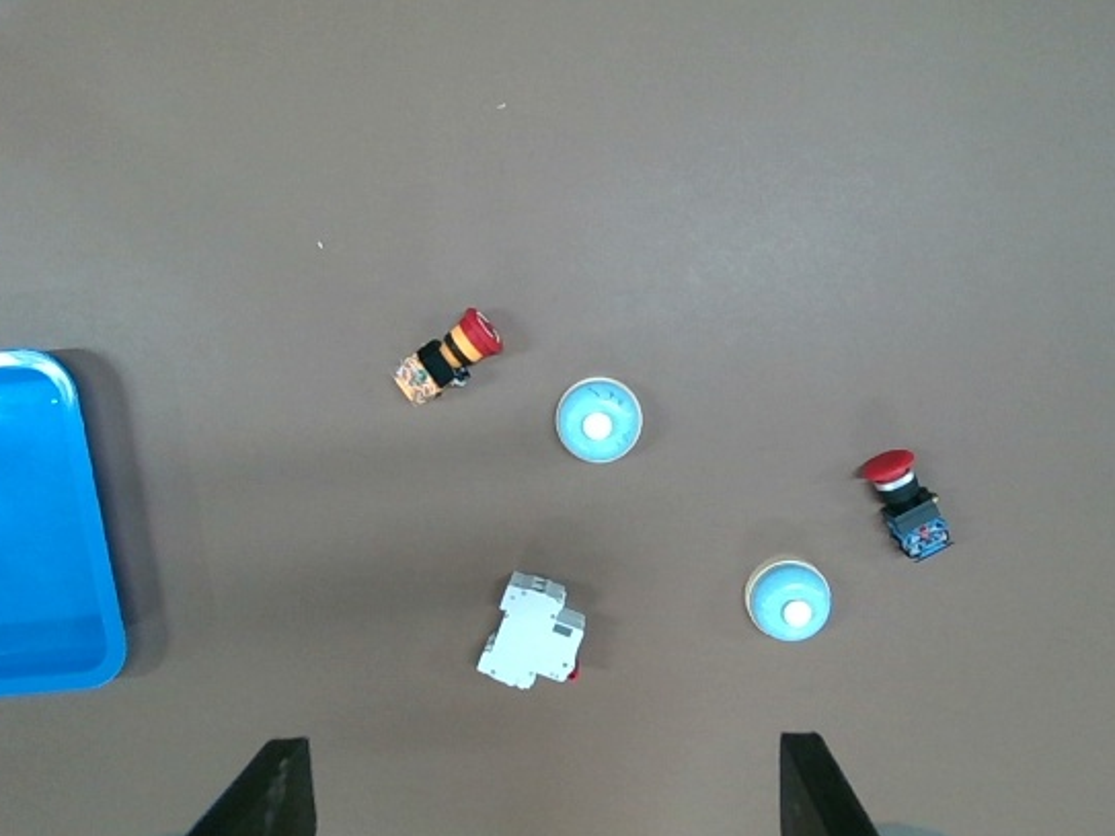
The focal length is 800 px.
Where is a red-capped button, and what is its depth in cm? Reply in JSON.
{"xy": [883, 469], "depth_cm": 58.0}
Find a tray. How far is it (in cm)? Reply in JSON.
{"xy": [29, 621], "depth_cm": 63.7}
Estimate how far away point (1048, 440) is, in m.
0.596
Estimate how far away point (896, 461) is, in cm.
57.7
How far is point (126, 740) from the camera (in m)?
0.656
